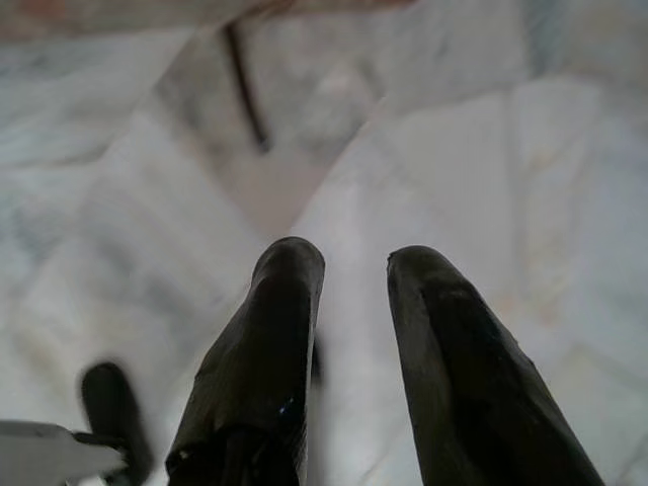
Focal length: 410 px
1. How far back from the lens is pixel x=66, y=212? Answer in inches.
25.4
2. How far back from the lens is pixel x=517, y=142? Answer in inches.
28.5
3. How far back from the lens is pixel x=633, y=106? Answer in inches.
32.1
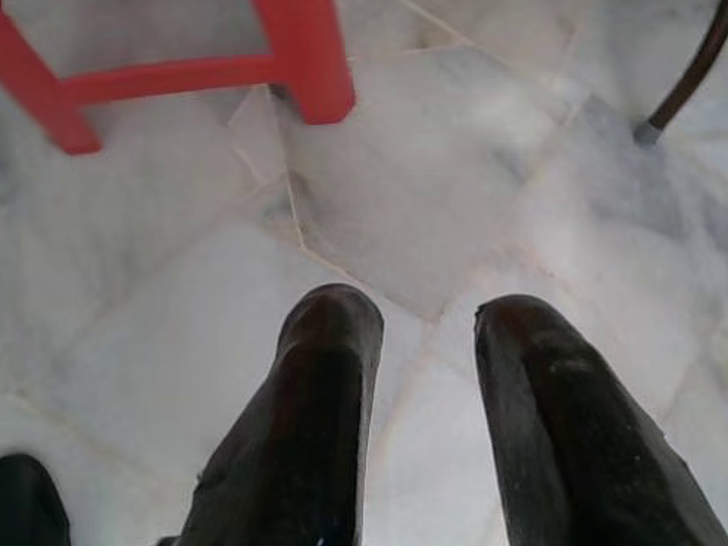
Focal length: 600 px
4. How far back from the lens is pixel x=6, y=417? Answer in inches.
24.9
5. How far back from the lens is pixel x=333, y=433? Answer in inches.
2.5
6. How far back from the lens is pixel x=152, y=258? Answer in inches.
25.7
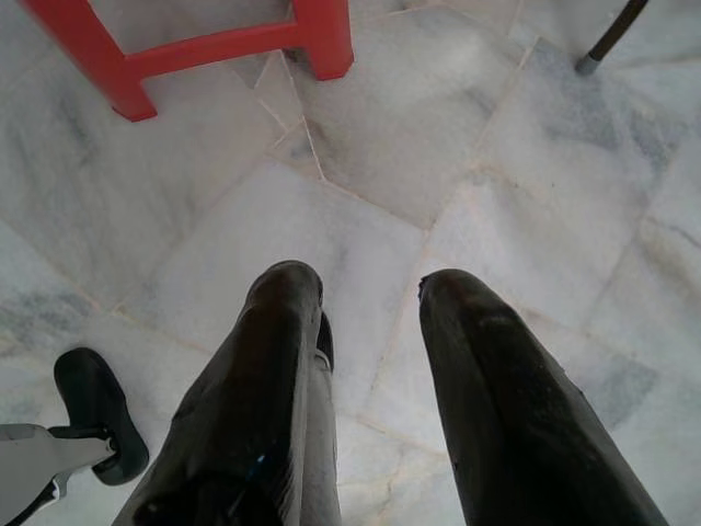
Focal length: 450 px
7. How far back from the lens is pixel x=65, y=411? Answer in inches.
24.1
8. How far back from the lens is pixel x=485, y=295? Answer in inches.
3.1
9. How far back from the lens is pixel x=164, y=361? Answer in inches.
24.2
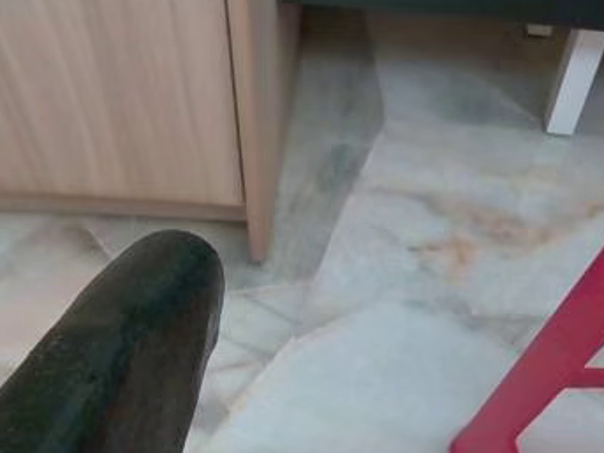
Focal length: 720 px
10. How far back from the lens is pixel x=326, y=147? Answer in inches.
35.6
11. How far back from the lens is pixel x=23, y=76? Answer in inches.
24.3
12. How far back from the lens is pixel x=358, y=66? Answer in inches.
40.0
